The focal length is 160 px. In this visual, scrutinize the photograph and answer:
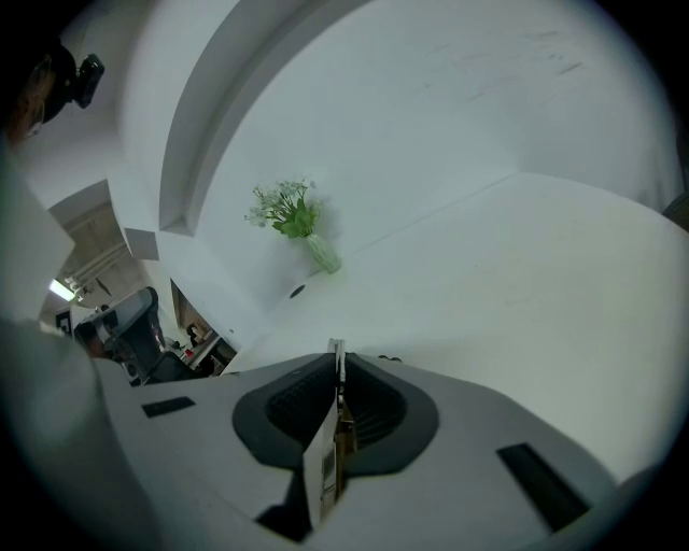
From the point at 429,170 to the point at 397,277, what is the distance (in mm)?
260

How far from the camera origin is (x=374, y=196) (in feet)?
1.264

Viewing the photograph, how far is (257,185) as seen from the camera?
47.2 cm

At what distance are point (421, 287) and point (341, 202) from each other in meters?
0.310

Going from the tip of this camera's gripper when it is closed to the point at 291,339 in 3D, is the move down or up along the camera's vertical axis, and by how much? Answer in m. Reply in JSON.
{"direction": "down", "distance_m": 0.090}

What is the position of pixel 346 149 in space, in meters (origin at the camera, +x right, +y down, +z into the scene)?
(0.004, -0.307, 0.342)

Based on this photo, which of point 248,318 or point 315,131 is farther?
point 248,318

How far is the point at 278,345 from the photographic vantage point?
1.114 ft

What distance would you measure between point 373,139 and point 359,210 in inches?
7.08

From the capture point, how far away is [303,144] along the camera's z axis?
363 mm

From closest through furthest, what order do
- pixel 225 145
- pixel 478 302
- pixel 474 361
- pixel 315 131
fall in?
1. pixel 474 361
2. pixel 478 302
3. pixel 315 131
4. pixel 225 145

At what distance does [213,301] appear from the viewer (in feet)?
2.622

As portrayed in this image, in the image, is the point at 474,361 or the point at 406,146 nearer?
the point at 474,361

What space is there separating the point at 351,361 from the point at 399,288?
0.643ft

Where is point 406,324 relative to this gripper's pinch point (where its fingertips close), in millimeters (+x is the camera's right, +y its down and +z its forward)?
(90, 15, 99)

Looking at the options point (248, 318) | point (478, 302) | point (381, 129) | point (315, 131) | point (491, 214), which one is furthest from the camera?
point (248, 318)

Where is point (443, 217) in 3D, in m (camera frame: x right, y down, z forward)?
(0.231, -0.132, 0.337)

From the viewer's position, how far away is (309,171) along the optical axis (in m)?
0.400

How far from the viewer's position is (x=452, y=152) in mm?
269

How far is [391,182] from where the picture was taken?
35.3cm

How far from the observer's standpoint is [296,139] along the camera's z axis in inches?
14.11

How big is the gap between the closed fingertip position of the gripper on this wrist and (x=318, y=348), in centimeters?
17.9

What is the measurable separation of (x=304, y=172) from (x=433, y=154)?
333 mm

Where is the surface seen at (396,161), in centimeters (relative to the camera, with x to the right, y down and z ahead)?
(12.1, -26.1, 32.4)

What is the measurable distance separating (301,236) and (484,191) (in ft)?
1.547

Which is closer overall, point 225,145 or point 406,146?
point 406,146

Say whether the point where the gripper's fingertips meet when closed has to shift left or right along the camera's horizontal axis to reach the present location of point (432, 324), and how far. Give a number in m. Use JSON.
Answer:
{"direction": "right", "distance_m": 0.115}
